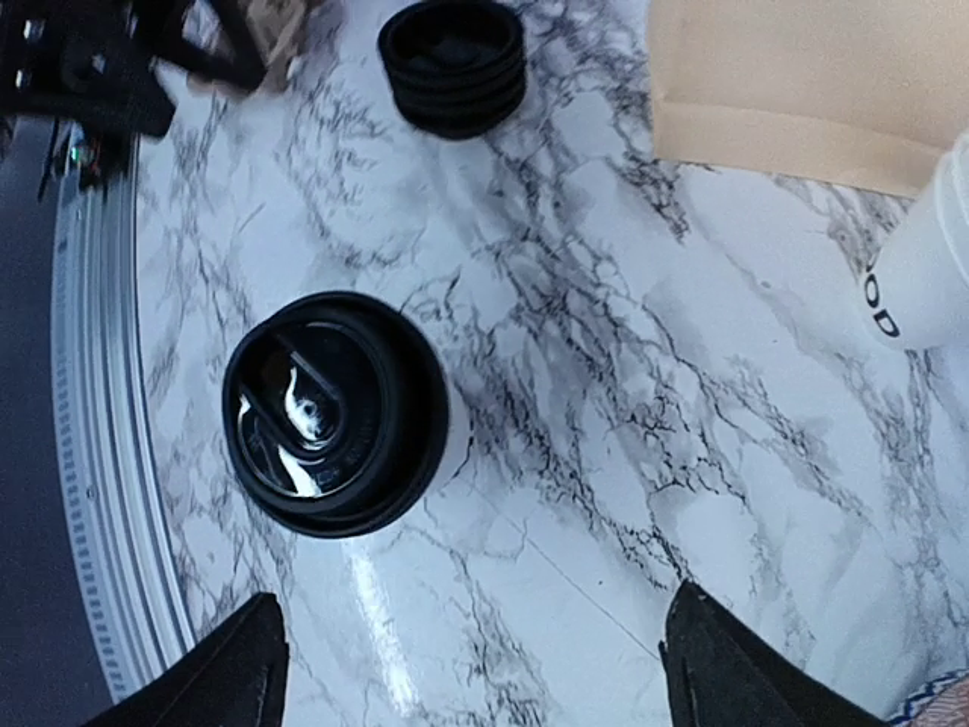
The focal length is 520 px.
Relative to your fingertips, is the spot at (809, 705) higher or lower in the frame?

Lower

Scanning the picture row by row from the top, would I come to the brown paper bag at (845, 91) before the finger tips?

Yep

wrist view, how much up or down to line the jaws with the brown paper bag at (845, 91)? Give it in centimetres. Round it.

up 12

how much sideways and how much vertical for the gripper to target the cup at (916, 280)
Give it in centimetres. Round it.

right 21 and up 4

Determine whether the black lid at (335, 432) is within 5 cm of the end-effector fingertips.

Nope

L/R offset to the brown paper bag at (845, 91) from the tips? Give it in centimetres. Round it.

right 19

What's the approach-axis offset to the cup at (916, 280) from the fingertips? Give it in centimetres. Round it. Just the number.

12

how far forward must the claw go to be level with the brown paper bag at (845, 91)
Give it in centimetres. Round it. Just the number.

17

